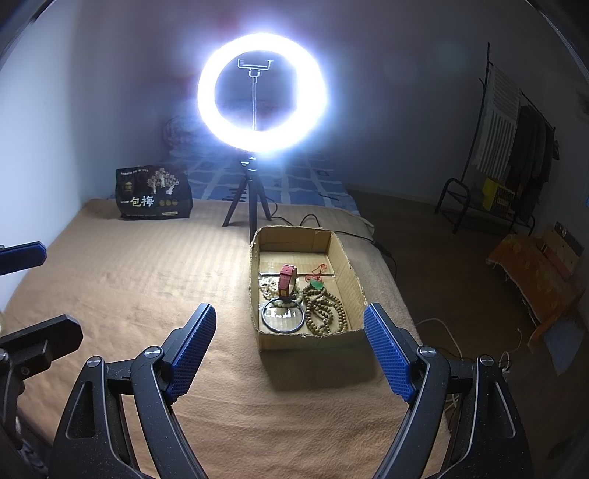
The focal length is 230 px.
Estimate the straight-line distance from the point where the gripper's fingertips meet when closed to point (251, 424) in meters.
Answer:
0.220

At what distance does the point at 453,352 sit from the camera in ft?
2.116

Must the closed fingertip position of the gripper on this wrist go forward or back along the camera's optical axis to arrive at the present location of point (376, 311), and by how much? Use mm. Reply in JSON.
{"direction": "back", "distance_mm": 26}

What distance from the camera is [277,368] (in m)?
0.295

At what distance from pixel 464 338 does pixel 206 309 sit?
3.484 ft

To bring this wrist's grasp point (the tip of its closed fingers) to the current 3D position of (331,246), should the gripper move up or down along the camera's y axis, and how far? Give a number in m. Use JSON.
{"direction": "up", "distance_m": 0.032}

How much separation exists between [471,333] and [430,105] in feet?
5.578

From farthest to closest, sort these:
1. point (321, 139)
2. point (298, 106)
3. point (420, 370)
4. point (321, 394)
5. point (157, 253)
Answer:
point (321, 139) → point (157, 253) → point (298, 106) → point (321, 394) → point (420, 370)

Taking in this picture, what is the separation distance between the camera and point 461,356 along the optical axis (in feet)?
2.049

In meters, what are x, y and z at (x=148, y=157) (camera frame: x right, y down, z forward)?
(-0.756, -0.463, 0.973)

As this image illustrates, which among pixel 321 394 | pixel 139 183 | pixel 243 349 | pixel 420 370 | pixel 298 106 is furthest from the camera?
pixel 139 183

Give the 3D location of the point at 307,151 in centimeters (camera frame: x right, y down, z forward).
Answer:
(11.9, -64.1, 146.9)

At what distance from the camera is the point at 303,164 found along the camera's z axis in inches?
46.44

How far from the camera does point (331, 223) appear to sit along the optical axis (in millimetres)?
653

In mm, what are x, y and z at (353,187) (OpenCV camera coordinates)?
(542, -485, 1838)

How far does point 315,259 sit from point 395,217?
1299mm

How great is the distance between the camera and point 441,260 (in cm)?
116.0

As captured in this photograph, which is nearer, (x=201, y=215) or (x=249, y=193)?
(x=249, y=193)

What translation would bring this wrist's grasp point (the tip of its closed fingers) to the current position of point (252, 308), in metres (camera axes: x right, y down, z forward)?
(-0.056, 0.057, 0.192)

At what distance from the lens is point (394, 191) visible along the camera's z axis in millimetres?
1833

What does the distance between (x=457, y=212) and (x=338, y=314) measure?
209.2 cm

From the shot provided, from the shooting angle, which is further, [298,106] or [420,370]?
[298,106]

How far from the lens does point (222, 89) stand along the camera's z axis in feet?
1.238

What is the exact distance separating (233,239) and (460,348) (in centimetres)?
94.9

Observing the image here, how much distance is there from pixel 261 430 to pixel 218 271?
31.2cm

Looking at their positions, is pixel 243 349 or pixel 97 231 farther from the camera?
pixel 97 231

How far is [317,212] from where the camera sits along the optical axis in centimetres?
68.9
